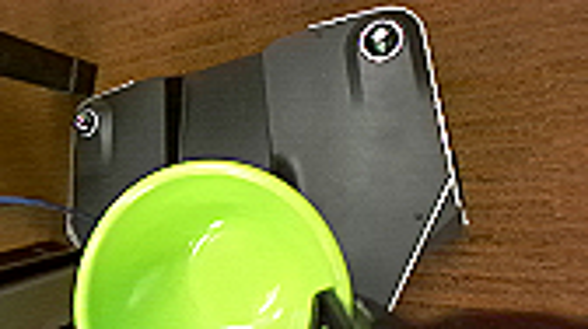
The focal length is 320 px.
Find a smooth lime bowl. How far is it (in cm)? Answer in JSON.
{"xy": [211, 253], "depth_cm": 16.7}
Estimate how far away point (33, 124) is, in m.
0.973
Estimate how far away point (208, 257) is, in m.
0.167
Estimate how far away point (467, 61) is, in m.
0.507
